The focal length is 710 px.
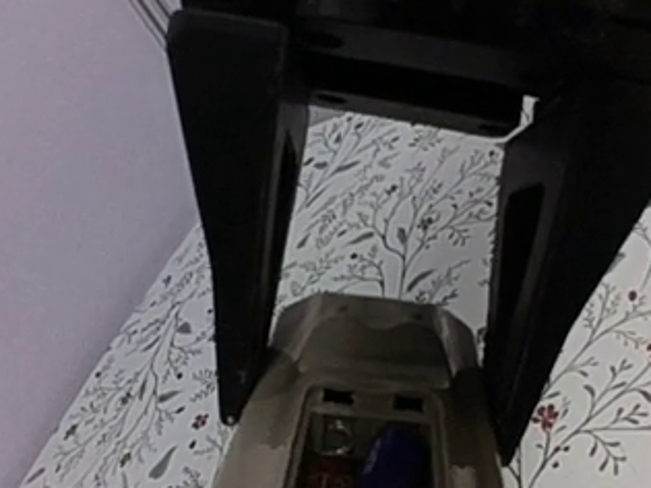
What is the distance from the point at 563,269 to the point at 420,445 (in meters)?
0.041

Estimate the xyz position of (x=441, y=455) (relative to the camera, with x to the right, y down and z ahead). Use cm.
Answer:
(1.9, 3.5, 11.2)

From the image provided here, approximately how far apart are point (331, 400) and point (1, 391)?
0.628 metres

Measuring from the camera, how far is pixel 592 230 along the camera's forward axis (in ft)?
0.393

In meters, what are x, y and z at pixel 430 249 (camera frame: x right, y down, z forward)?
(0.082, 0.004, 0.545)

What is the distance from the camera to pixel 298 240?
0.685m

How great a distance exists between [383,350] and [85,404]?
614mm

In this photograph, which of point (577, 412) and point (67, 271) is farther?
point (67, 271)

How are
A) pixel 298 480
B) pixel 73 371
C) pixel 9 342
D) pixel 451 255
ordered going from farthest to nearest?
pixel 73 371 → pixel 9 342 → pixel 451 255 → pixel 298 480

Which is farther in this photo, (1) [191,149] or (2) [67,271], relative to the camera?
(2) [67,271]

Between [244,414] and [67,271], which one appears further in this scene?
[67,271]

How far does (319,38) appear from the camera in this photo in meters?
0.126

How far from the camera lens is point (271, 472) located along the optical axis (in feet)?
0.346

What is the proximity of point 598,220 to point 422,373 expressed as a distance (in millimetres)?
44

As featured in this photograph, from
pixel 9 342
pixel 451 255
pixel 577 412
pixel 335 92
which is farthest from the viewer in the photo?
pixel 9 342

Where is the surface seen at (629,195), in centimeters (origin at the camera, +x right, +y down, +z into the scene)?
(5.4, -0.9, 11.7)

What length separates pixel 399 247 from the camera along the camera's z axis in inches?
22.52

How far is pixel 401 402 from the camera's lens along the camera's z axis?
0.414 ft

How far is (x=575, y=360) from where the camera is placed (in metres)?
0.372

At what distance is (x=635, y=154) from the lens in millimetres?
114

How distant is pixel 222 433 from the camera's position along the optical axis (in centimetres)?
50.8

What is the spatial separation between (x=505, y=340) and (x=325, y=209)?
575mm

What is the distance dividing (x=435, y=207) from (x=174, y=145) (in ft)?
1.533
